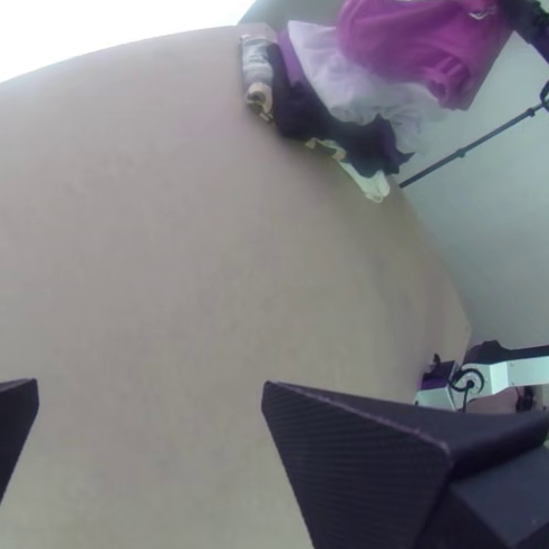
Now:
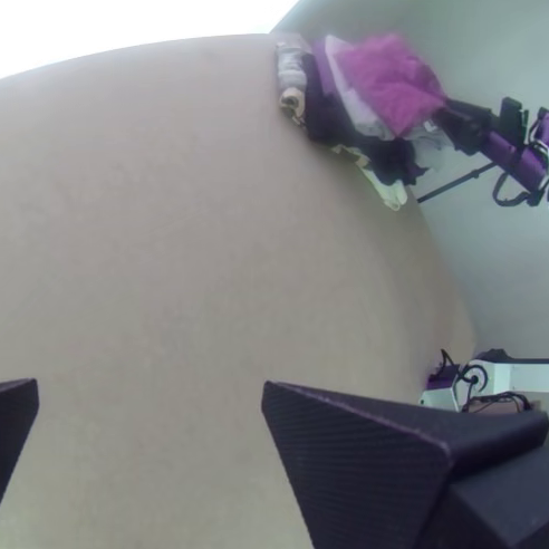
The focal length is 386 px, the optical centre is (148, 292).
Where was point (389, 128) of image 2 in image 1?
[366, 117]
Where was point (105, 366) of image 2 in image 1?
[67, 405]
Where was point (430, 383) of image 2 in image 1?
[424, 382]
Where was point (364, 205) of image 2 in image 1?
[343, 200]
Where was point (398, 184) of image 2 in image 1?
[380, 175]
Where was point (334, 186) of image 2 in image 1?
[309, 183]
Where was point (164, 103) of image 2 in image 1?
[118, 112]
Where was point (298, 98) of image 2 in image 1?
[264, 93]
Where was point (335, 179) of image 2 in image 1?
[311, 175]
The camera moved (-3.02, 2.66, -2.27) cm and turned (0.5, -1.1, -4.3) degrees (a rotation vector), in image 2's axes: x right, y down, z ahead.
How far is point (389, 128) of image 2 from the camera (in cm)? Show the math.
In image 1: (366, 117)
Lens distortion: too large to triangulate
Estimated depth ≈ 43.1 cm
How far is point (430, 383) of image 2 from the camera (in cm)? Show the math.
In image 1: (424, 382)
Lens distortion: too large to triangulate
Estimated depth ≈ 48.9 cm
